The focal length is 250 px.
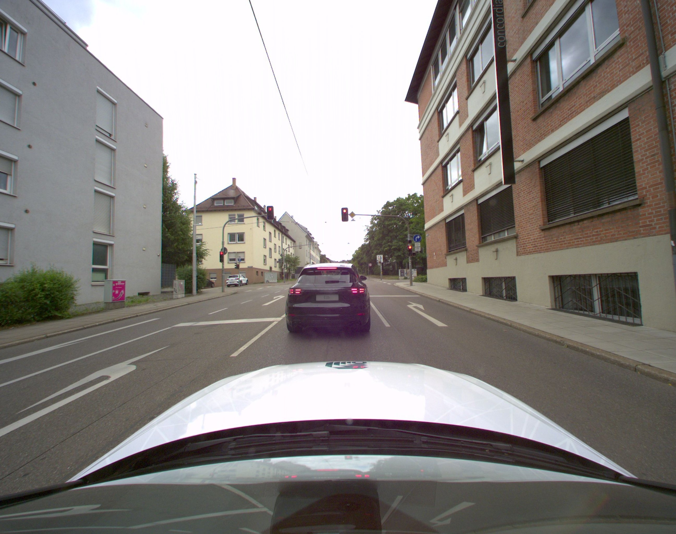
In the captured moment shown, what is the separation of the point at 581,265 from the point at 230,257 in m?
38.6

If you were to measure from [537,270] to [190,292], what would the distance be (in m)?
19.8

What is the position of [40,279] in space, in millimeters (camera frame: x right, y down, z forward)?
(-10302, 474, 8611)

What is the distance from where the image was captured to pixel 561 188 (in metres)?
7.60

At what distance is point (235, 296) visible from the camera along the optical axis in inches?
667

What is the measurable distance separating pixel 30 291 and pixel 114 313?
2.49 metres

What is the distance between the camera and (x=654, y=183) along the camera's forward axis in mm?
5239

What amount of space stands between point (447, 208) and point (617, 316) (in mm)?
10557

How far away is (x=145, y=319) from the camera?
926 cm

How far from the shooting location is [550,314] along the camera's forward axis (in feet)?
22.7

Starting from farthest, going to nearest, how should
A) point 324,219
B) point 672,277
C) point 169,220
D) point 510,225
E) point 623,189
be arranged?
point 324,219, point 169,220, point 510,225, point 623,189, point 672,277

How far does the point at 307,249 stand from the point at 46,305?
62856 mm

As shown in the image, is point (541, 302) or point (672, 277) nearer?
point (672, 277)

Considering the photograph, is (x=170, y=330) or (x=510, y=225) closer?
(x=170, y=330)

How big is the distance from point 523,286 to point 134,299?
1814cm

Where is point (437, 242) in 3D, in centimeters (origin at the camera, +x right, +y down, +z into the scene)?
(655, -154, 1749)

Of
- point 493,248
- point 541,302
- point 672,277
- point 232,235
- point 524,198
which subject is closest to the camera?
point 672,277

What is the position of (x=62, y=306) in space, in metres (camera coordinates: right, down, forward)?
(-10.20, 1.49, 9.22)

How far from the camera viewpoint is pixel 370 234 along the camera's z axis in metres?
53.2

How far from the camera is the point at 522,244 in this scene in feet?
30.0

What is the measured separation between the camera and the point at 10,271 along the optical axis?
32.4 ft

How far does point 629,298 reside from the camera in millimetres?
5905

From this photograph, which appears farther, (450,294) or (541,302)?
(450,294)
